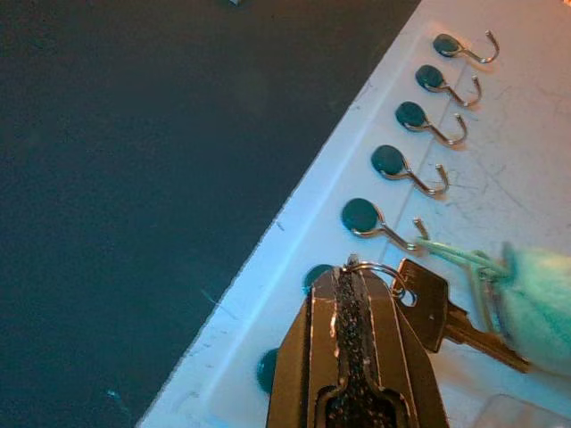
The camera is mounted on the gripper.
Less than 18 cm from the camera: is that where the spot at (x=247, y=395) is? Yes.
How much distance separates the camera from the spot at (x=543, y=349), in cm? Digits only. 14.2
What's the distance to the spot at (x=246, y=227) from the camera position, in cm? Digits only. 17.4
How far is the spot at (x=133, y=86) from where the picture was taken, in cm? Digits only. 19.4
